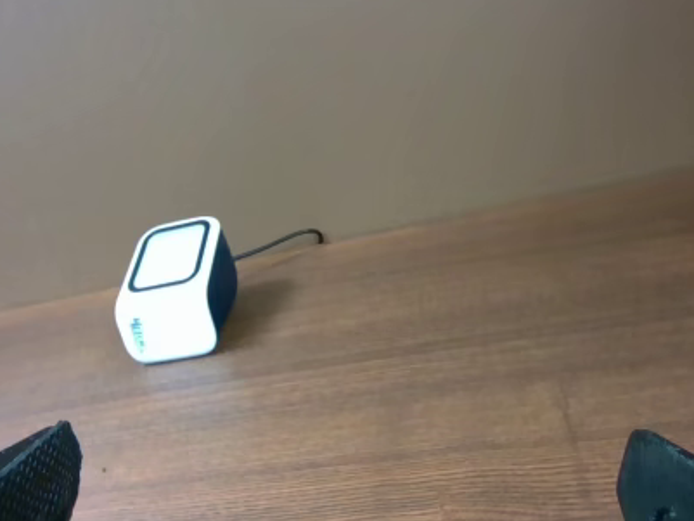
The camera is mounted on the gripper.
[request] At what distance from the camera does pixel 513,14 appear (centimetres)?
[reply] I'd say 52.0 cm.
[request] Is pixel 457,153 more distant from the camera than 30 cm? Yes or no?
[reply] Yes
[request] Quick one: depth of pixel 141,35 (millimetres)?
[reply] About 558 mm.
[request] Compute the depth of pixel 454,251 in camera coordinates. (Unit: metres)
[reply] Looks like 0.550 m.
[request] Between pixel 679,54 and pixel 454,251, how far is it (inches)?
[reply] I get 11.2 in.
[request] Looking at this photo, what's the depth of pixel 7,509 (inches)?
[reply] 3.0 in, roughly.
